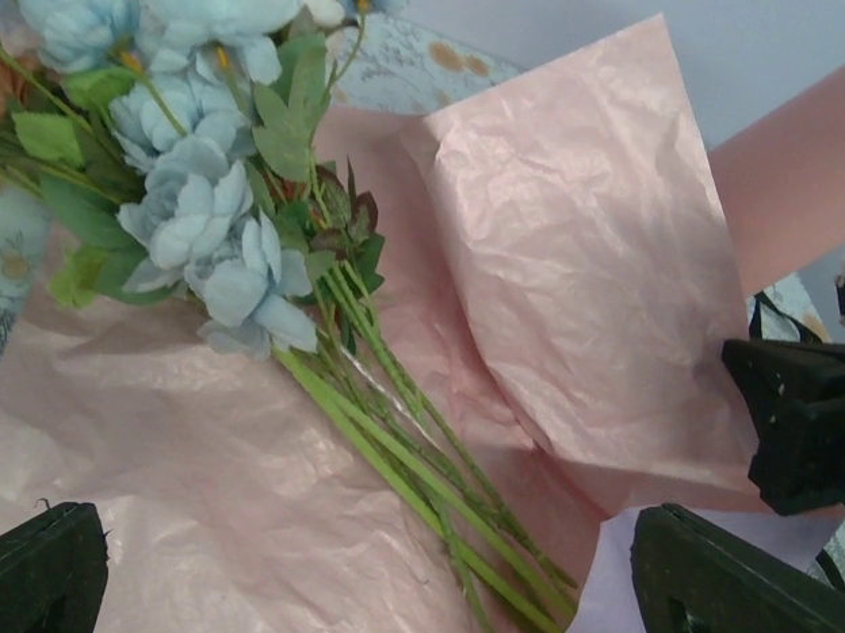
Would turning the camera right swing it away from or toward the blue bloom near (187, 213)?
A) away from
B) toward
A) away from
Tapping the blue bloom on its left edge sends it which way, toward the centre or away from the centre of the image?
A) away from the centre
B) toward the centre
B) toward the centre
